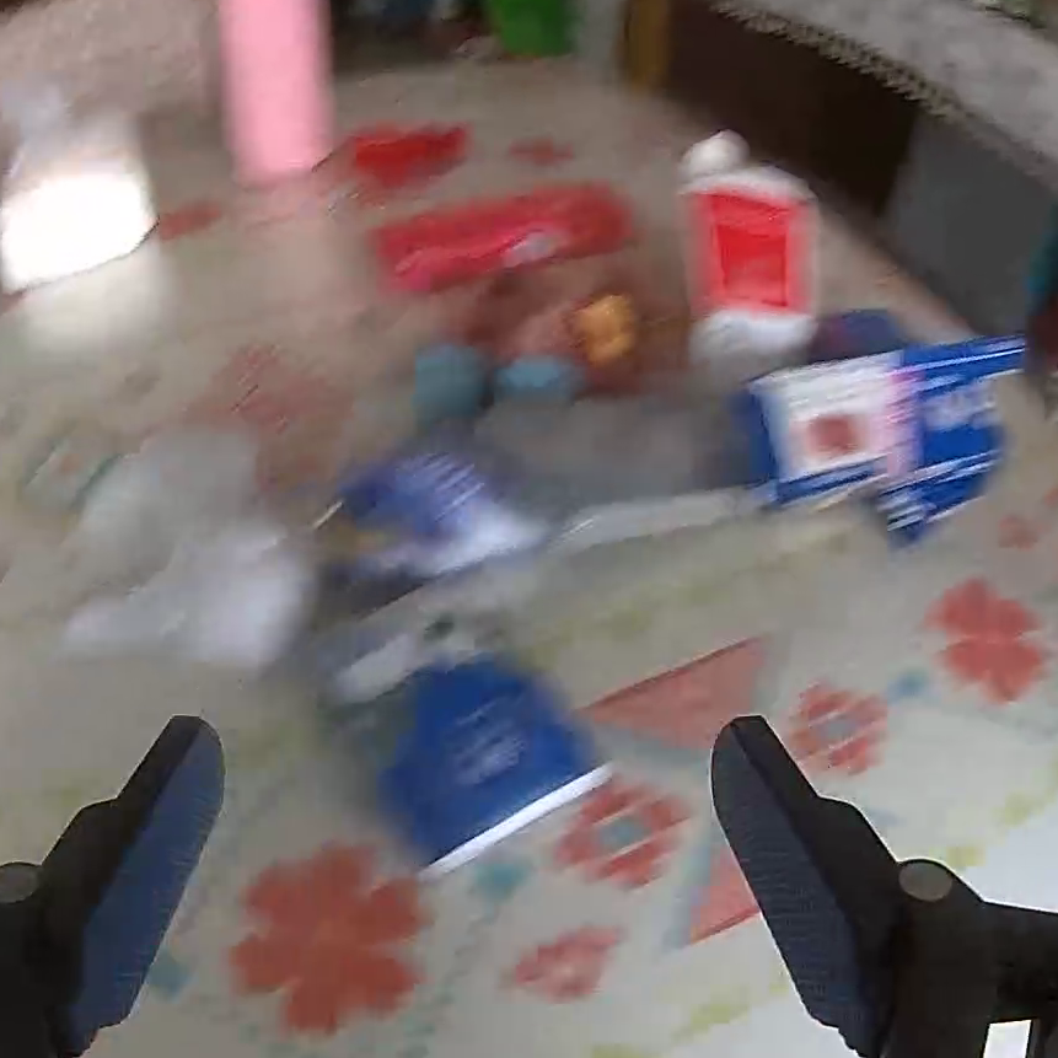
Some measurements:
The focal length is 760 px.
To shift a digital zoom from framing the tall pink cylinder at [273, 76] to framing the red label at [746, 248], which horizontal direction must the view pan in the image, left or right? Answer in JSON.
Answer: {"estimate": "right"}
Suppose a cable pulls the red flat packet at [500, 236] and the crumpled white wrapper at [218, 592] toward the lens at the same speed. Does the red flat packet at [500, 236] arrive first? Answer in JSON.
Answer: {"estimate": "no"}
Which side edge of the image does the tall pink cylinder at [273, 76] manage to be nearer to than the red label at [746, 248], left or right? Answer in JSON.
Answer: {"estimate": "left"}
